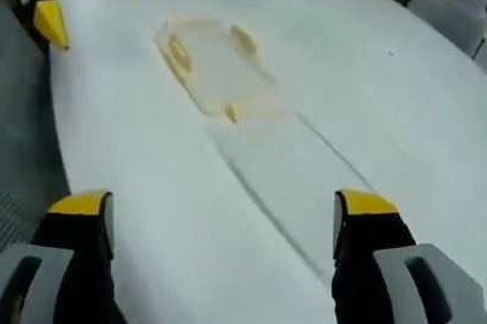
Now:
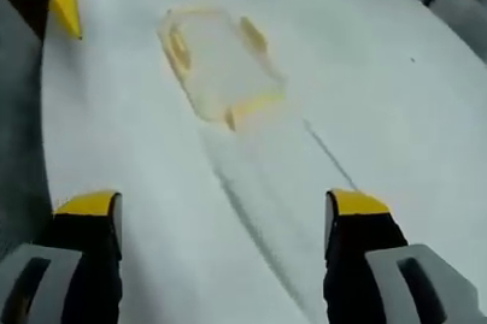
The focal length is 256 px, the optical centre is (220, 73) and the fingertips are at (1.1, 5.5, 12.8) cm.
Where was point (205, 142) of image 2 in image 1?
[211, 134]
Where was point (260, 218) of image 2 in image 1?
[271, 199]
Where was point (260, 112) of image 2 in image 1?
[258, 107]
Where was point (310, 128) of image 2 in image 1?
[306, 122]
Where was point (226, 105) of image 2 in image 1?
[225, 102]
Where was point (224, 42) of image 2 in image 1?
[218, 48]
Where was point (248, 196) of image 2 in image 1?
[257, 179]
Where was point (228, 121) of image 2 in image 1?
[229, 116]
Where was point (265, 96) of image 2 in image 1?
[260, 94]
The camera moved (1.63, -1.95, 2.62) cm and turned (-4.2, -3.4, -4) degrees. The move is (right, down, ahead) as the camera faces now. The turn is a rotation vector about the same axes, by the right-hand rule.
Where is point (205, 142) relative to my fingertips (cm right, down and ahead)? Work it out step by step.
In image 1: (211, 134)
Lens distortion: small
Without the rotation = (211, 134) rotated by (4.2, 3.4, 4) degrees = (223, 114)
Disparity in y = 114 - 142 = -28 px
Pixels from centre = 114 - 73 = 41 px
Depth = (focal length * move down - pixels from centre * move ahead) / disparity = (256 * (-1.95) - 41 * 2.62) / (-28) = (-499.2 - 107.42) / (-28) = -606.62 / (-28) = 21.7 cm
Right of the camera: about -1.3 cm
Down from the camera: about 6.1 cm
From the fingertips = (right, down, depth) - fingertips = (-1.3, 6.1, 21.7) - (1.1, 5.5, 12.8) = (-2.4, 0.6, 8.9) cm
If I closed now, would that point be between the fingertips? no
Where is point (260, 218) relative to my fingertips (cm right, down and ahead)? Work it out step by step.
In image 1: (271, 199)
Lens distortion: too large to triangulate
Depth by eye: about 17.8 cm
Right of the camera: about 3.2 cm
Down from the camera: about 11.6 cm
From the fingertips = (right, down, depth) - fingertips = (3.2, 11.6, 17.8) - (1.1, 5.5, 12.8) = (2.1, 6.1, 5.0) cm
If I closed now, would that point be between the fingertips? no
